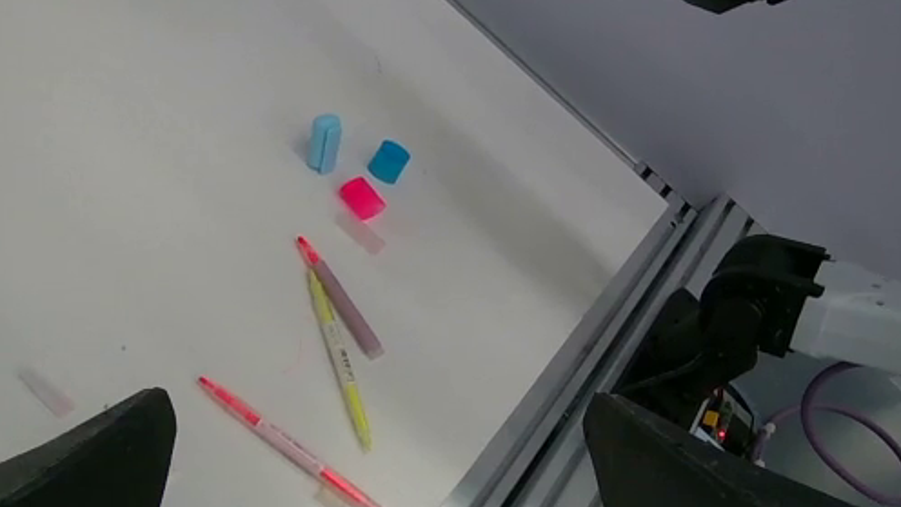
closer object to fingertips the red-pink pen at column 284, row 444 vs the yellow pen at column 331, row 335: The red-pink pen
